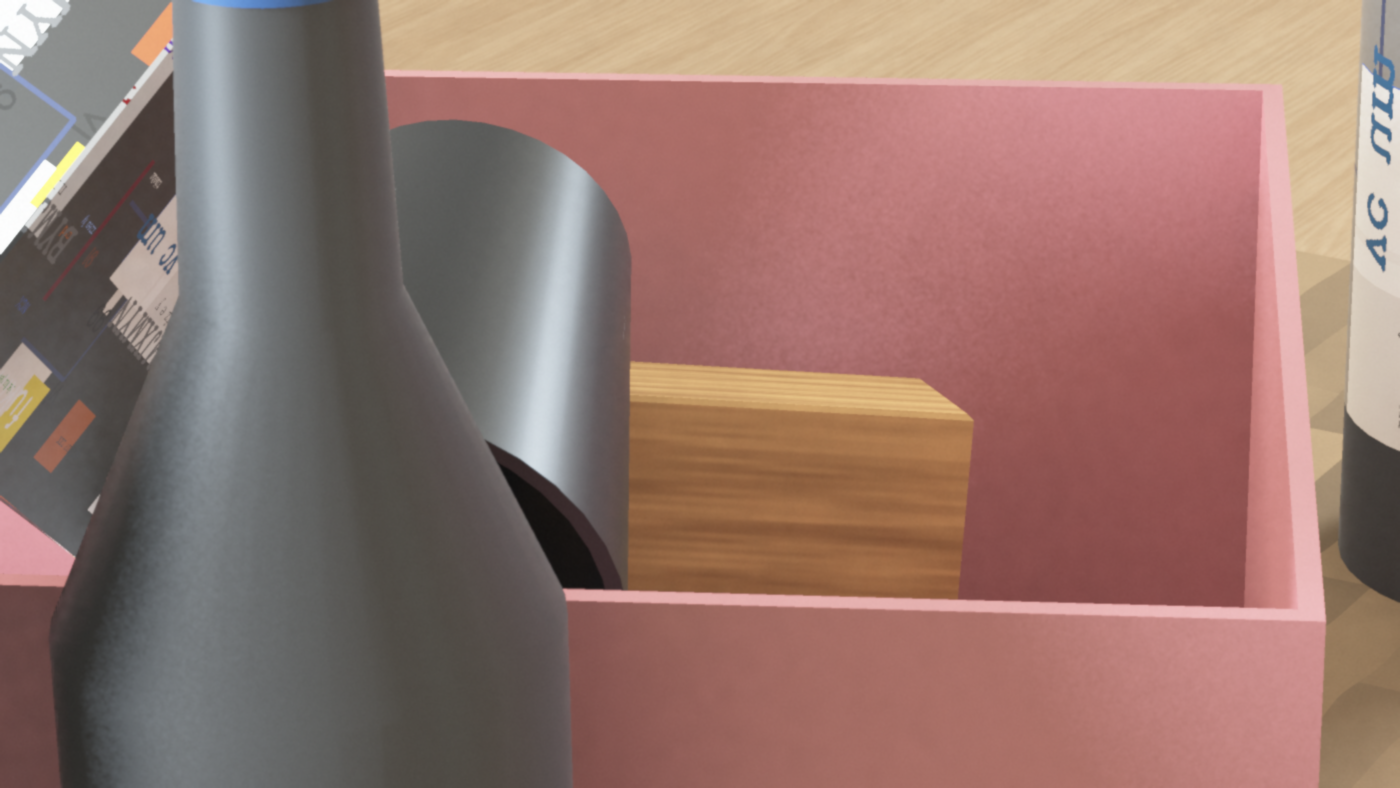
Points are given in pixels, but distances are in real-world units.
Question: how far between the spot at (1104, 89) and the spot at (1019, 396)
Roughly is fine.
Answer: 7 centimeters

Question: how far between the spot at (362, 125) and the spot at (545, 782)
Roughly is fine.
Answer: 10 centimeters

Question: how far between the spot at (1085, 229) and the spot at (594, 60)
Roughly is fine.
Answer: 350 centimeters

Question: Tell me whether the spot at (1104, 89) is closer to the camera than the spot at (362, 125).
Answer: no

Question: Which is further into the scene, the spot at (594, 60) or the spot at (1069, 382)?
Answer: the spot at (594, 60)

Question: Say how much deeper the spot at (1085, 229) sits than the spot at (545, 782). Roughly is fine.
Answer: 29 centimeters

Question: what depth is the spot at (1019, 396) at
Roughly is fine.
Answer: 94 centimeters

